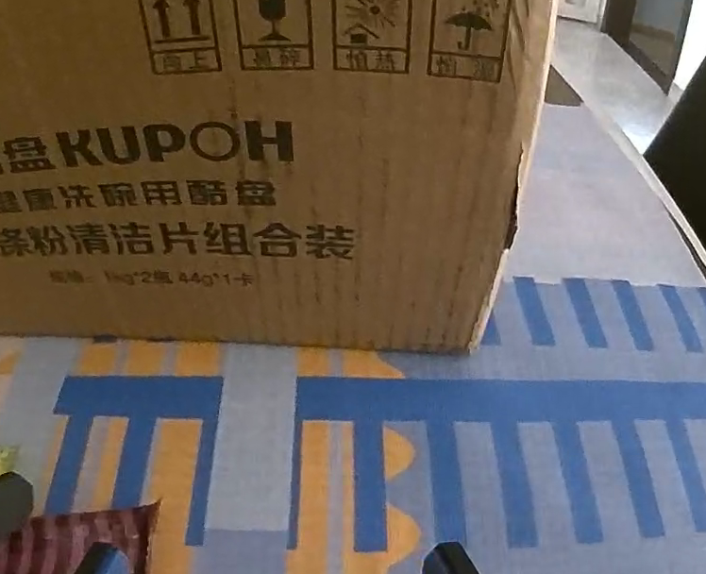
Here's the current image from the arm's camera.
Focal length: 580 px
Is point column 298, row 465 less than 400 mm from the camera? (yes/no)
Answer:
yes
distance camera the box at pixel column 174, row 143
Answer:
approximately 143 mm
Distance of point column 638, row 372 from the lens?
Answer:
approximately 205 mm
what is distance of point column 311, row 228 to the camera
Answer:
approximately 164 mm
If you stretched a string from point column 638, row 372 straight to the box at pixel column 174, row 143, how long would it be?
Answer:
approximately 180 mm
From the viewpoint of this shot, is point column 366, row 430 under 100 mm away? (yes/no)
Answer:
no
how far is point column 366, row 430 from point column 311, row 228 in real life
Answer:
approximately 67 mm
